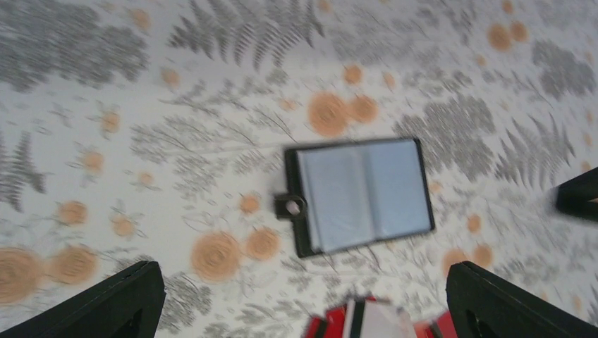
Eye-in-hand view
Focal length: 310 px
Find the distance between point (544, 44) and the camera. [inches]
Its depth is about 16.9 in.
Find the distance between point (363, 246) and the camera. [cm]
30.5 cm from the camera.
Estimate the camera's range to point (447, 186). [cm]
About 34.6 cm from the camera.
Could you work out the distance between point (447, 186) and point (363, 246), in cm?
I get 12.6 cm.
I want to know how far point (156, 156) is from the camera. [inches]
I'd estimate 10.2 in.
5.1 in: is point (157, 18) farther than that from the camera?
Yes
